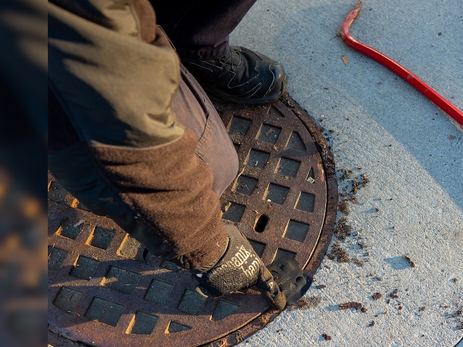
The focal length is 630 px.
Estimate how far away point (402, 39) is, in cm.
154.3
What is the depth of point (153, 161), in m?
0.906
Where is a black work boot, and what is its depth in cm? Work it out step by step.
Location: (240, 76)
Endpoints: (182, 63), (286, 84)
Size in pixels = √((286 − 182)² + (84 − 63)²) = 106 px
Physical size ≈ 23.5 cm
Depth = focal length × physical size ÷ size in pixels = 630 × 23.5 ÷ 106 = 139.7 cm
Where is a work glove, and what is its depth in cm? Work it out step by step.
Location: (241, 272)
Endpoints: (220, 258), (286, 300)
Size in pixels = √((286 − 220)² + (300 − 258)²) = 78 px
Physical size ≈ 14.2 cm
Depth = focal length × physical size ÷ size in pixels = 630 × 14.2 ÷ 78 = 114.7 cm
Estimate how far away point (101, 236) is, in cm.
128.9
